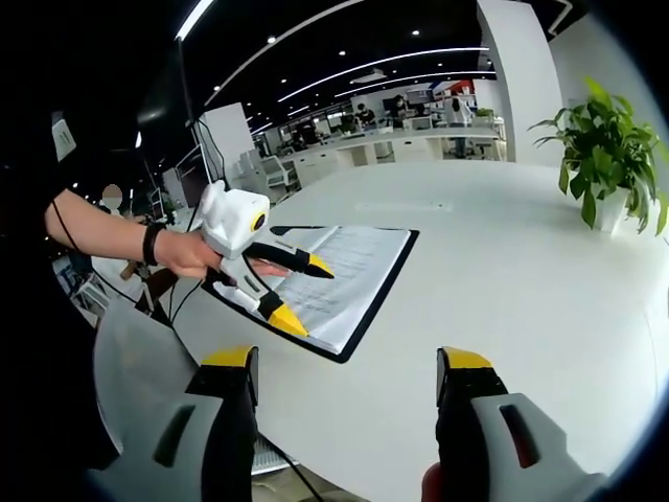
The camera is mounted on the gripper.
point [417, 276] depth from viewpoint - 34 centimeters
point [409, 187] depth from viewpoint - 70 centimeters
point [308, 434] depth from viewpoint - 17 centimeters
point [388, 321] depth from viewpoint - 28 centimeters
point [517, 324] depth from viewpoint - 20 centimeters
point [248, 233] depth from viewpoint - 23 centimeters
